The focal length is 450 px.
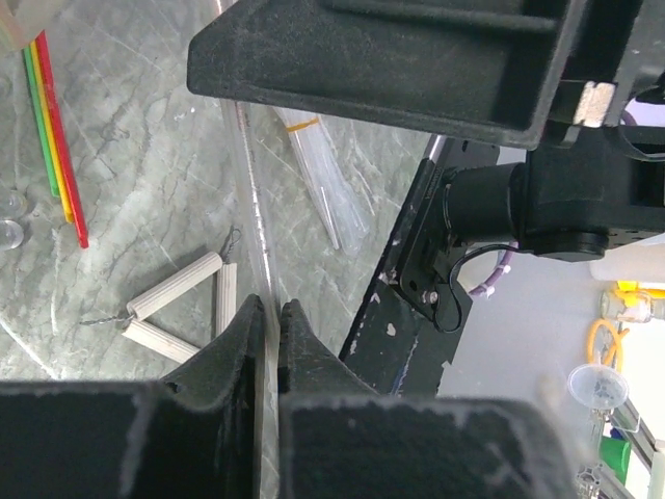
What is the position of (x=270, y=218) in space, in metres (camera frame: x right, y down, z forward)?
(-0.039, -0.019, 0.274)

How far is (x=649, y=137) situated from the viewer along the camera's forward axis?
0.286m

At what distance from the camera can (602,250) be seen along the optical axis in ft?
0.977

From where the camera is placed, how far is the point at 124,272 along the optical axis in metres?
0.212

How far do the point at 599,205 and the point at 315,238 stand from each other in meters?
0.176

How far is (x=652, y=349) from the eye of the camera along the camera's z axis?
85.7cm

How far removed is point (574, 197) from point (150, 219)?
25.6 centimetres

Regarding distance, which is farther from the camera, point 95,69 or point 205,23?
point 205,23

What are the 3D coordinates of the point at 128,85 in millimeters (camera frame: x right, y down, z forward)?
(-101, -81, 214)

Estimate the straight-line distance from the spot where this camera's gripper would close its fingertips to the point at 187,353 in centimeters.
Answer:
10.4

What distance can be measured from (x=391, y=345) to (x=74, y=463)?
335mm

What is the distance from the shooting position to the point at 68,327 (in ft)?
0.637

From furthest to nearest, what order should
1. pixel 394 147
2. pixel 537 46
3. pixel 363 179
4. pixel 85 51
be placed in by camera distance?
pixel 394 147
pixel 363 179
pixel 85 51
pixel 537 46

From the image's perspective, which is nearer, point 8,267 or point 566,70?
point 566,70

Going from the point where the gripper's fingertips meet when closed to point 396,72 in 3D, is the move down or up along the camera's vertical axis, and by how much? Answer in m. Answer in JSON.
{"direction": "up", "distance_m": 0.058}

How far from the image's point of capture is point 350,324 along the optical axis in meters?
0.324

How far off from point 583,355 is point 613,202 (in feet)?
1.433

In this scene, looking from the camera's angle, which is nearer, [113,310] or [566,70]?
[566,70]

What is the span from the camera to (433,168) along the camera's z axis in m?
0.392

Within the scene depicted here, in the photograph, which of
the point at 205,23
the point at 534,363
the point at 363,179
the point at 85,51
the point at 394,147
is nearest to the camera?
the point at 85,51

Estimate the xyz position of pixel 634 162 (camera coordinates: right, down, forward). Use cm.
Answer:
(18.5, -5.3, 28.9)

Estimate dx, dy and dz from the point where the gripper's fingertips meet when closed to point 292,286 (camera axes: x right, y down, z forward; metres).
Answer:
(-0.008, 0.005, 0.138)

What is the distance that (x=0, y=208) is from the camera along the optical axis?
0.573 ft

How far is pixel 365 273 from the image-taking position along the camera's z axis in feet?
1.098

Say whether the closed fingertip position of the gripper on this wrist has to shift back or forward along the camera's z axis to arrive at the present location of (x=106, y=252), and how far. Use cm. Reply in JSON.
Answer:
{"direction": "forward", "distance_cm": 5.8}

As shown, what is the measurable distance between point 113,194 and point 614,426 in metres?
0.819

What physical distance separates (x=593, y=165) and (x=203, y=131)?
0.240 metres
